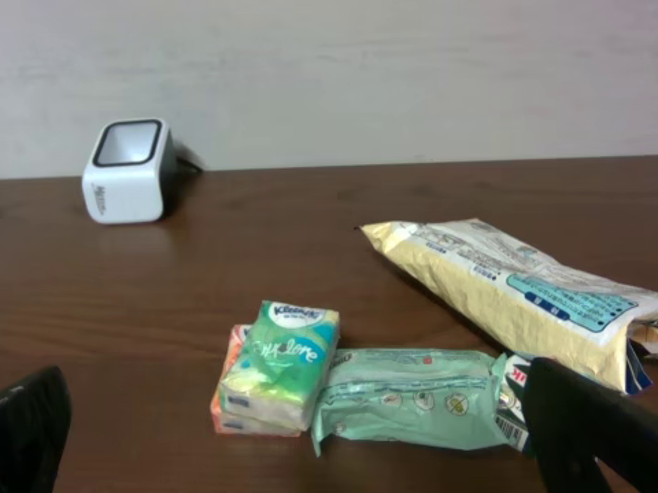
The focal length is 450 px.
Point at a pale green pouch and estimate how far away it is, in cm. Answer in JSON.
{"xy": [417, 396], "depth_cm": 24.8}
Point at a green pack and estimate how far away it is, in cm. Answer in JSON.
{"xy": [273, 381], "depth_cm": 24.1}
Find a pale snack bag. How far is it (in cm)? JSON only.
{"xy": [559, 314], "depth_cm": 24.6}
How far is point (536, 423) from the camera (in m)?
0.088
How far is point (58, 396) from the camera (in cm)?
8.6
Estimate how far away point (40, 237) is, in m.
0.509
